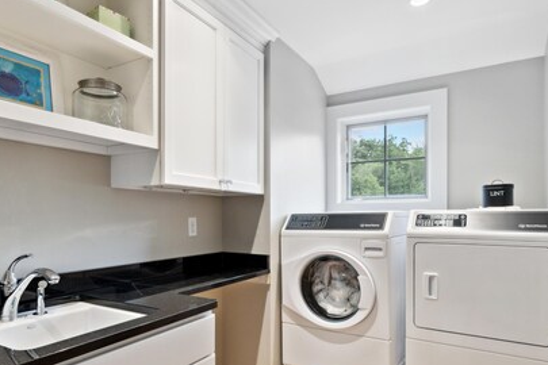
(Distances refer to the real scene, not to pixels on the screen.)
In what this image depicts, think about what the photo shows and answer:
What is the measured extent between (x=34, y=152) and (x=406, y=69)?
2501 mm

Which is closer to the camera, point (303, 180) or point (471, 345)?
point (471, 345)

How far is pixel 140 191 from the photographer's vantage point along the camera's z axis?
6.72 feet

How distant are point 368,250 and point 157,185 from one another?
120 centimetres

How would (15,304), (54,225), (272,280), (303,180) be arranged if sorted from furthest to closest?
(303,180) > (272,280) > (54,225) > (15,304)

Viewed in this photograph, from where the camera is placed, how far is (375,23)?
257 centimetres

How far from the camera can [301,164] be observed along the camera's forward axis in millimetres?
2901

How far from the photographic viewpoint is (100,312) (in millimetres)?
1457

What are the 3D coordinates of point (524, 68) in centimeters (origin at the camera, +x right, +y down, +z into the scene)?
(161, -72, 277)

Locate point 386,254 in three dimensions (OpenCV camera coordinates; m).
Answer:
(0.61, 0.40, 2.20)

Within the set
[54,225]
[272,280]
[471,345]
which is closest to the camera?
[54,225]

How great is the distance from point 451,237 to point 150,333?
1.59 m

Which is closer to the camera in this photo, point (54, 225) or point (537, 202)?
point (54, 225)

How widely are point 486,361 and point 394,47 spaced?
204 centimetres

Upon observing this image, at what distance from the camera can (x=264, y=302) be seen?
246 cm

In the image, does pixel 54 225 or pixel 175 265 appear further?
pixel 175 265

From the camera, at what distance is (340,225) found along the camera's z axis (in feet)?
7.76

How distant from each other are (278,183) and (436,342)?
1272 mm

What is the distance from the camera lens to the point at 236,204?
2.58 m

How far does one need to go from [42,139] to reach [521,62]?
9.34 feet

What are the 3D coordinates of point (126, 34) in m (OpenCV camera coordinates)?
(-0.63, -0.62, 1.74)

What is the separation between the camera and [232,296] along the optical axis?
2579 mm

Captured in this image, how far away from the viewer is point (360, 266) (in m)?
2.24
